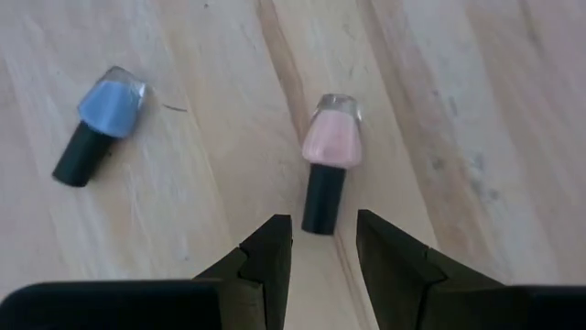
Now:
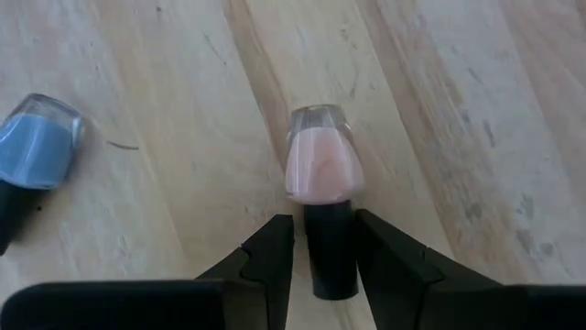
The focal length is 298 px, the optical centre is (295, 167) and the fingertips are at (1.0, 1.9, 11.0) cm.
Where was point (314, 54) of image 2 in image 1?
[323, 42]
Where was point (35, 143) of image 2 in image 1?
[114, 103]
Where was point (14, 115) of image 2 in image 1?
[100, 82]
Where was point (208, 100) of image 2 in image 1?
[241, 76]
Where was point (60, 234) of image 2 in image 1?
[125, 173]
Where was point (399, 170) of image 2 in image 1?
[384, 133]
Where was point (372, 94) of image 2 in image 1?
[365, 74]
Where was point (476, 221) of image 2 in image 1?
[441, 171]
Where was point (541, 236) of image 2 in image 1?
[489, 184]
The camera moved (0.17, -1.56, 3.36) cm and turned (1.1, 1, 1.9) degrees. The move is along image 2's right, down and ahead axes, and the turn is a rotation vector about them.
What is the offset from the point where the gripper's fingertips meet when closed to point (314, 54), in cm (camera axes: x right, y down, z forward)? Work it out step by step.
Match in image 1: (323, 42)
Lens distortion: small
With the camera's turn undone = (323, 42) rotated by (-1.1, -1, -1.9) degrees = (314, 48)
Parallax in y = 48 - 54 = -6 px, too small to triangulate
Depth: about 10.1 cm
Right of the camera = (x - centre x) * depth / focal length = (314 - 295) * 10.1 / 298 = 0.6 cm
Down from the camera = (y - centre y) * depth / focal length = (54 - 167) * 10.1 / 298 = -3.8 cm
Offset = (right, down, depth) - fingertips = (0.6, -3.8, 10.1) - (1.0, 1.9, 11.0) = (-0.4, -5.7, -0.9) cm
Would closing now pinch that exact spot? no
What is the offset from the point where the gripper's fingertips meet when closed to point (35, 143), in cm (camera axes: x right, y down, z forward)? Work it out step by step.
Match in image 1: (114, 103)
Lens distortion: small
With the camera's turn undone = (114, 103) rotated by (-1.1, -1, -1.9) degrees = (106, 114)
Parallax in x = 106 - 35 = 71 px
Pixels from centre = 106 - 295 = -189 px
Depth = (focal length * move right - pixels from centre * move ahead) / parallax = (298 * 0.17 - (-189) * 3.36) / 71 = (50.66 - (-635.04)) / 71 = 685.7 / 71 = 9.7 cm
Right of the camera: about -8.6 cm
Down from the camera: about -0.8 cm
Offset = (right, down, depth) - fingertips = (-8.6, -0.8, 9.7) - (1.0, 1.9, 11.0) = (-9.6, -2.7, -1.3) cm
Would closing now pinch that exact spot? no
